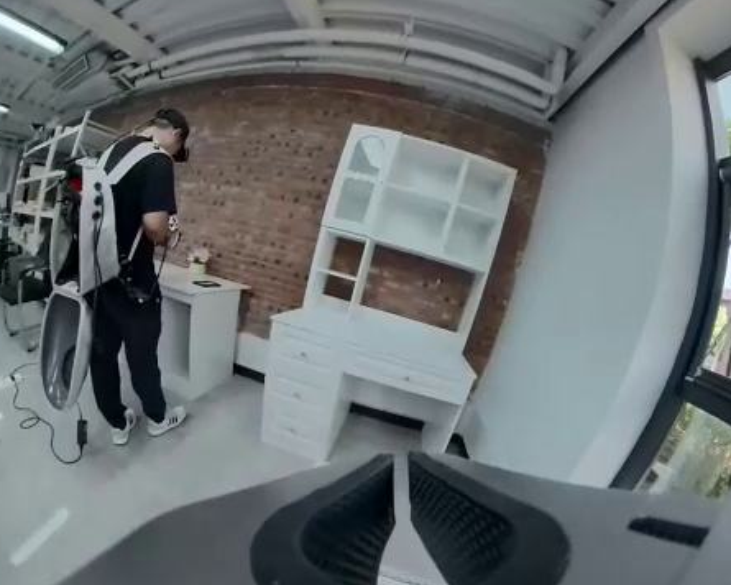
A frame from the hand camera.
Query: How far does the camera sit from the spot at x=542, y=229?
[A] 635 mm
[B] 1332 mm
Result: B
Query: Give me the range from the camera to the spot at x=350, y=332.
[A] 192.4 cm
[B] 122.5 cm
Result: B
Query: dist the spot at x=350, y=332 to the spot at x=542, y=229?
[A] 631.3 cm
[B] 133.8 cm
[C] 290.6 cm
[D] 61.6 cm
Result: B
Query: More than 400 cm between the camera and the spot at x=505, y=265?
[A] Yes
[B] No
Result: B
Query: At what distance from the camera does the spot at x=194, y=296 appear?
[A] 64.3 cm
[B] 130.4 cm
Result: B
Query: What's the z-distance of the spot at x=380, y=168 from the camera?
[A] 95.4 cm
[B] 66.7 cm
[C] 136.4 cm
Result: C
